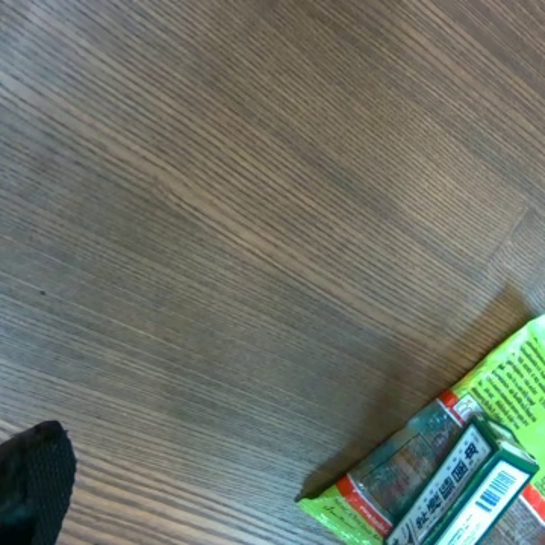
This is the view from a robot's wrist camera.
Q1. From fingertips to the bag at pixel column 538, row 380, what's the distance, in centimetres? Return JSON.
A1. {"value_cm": 21.4}

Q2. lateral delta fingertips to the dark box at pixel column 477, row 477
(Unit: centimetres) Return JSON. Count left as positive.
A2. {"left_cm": -7.6}

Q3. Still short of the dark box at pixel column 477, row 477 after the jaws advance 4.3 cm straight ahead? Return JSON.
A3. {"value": true}

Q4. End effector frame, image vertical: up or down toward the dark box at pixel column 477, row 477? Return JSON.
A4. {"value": "down"}

